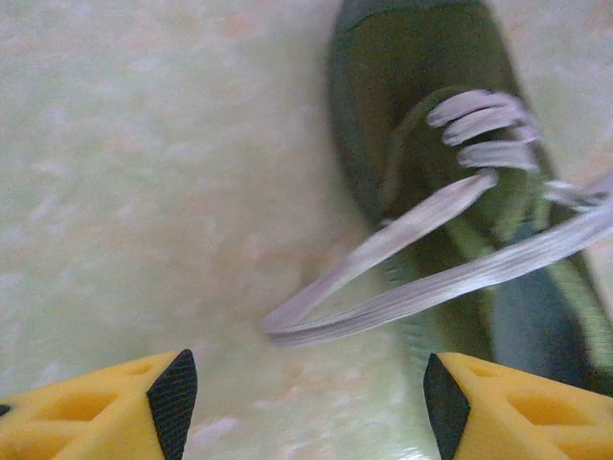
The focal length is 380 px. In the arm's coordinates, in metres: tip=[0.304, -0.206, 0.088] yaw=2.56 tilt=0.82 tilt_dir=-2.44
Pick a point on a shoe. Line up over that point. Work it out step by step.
Shoe: pixel (421, 106)
Where the gripper would land: (262, 341)
Error right in the picture ≈ 0.056 m
Error up in the picture ≈ 0.097 m
Picture right, in the arm's axes = (cos(yaw), sin(yaw)) = (cos(2.56), sin(2.56)) = (-0.836, 0.549)
Picture up, in the arm's axes = (-sin(yaw), cos(yaw)) = (-0.549, -0.836)
Move = error right × picture right + error up × picture up = 0.056 × (-0.836, 0.549) + 0.097 × (-0.549, -0.836) = (-0.100, -0.050) m
Goal = tip + move = (0.304, -0.206) + (-0.100, -0.050) = (0.204, -0.256) m
Distance to move = √((-0.100)² + (-0.050)²) = 0.112 m
Lined up before moving (within 0.02 m)? 0.112 ≥ 0.02, so no
